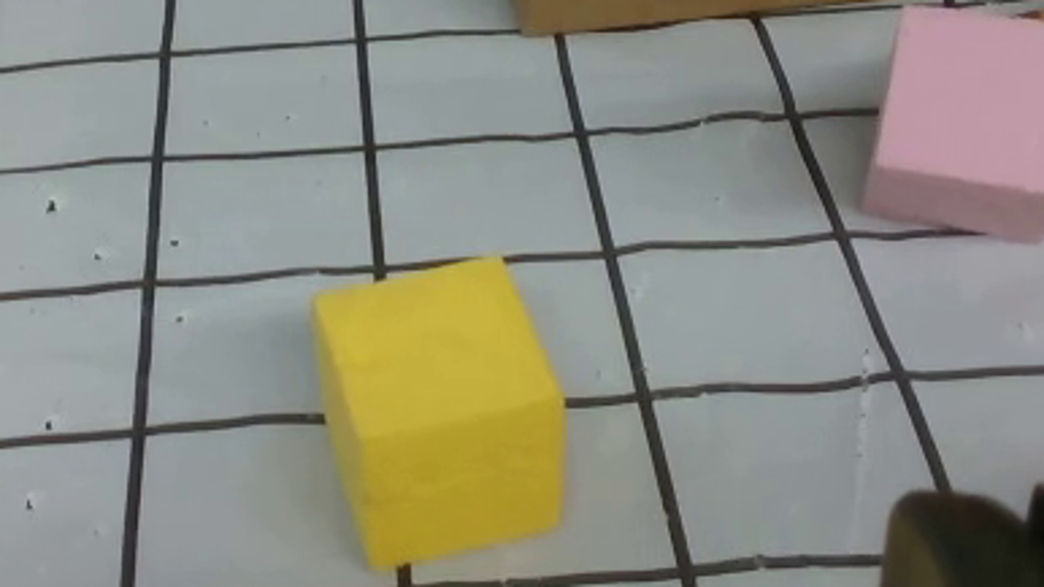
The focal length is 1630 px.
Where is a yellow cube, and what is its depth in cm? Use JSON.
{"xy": [442, 390], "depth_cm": 27.0}
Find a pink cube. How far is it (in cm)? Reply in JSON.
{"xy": [977, 155], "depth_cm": 33.3}
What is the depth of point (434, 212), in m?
0.35
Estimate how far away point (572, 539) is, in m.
0.29
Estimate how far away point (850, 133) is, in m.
0.37
